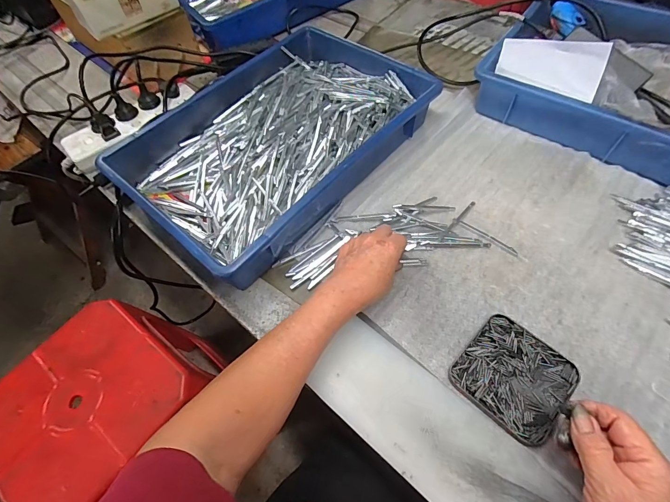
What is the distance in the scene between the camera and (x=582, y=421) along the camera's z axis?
0.897 ft

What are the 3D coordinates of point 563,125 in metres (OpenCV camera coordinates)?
(0.324, -0.178, 0.497)

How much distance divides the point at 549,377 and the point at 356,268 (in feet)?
0.76

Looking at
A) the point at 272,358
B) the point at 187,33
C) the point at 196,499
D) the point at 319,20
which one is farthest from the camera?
the point at 319,20

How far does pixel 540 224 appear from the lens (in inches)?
18.25

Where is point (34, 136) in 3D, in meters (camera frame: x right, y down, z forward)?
(-0.646, -0.246, 0.751)

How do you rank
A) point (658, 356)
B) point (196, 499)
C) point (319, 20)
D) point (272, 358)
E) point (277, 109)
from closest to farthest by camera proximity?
1. point (196, 499)
2. point (272, 358)
3. point (658, 356)
4. point (277, 109)
5. point (319, 20)

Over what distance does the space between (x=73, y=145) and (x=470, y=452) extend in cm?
66.6

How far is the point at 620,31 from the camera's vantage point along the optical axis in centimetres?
57.6

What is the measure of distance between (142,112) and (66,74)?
0.27 meters

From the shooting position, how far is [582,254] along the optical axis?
1.435 feet

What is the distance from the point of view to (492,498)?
1.012 feet

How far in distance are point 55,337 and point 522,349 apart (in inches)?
28.46

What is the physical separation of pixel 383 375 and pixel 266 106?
43.5cm

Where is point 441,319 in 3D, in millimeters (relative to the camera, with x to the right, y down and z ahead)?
(123, 80, 407)

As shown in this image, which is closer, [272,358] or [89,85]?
[272,358]

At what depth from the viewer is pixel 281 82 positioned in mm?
582

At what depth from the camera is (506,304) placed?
1.351 feet

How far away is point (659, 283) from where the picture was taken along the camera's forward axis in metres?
0.41

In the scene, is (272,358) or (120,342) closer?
(272,358)

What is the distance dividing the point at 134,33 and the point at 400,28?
49.6cm

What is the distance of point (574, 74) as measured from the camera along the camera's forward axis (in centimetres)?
47.3

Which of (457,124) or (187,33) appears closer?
(457,124)
